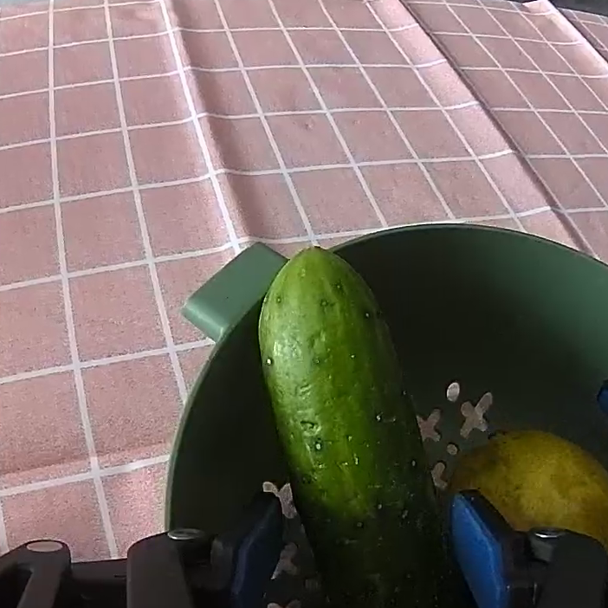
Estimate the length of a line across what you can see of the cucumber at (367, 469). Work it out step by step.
Physical size ≈ 3.7 cm
Endpoints: (294, 489), (430, 452)
Size in the image = √((430 − 294)² + (489 − 452)²) = 141 px
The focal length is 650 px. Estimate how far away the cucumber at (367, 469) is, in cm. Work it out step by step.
Depth = focal length × physical size / size in the image = 650 × 3.7 / 141 = 17.1 cm
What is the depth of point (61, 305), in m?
0.243
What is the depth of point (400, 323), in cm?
21.8
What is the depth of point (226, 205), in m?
0.289
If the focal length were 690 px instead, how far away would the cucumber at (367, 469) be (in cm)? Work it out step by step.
Depth = focal length × physical size / size in the image = 690 × 3.7 / 141 = 18.1 cm
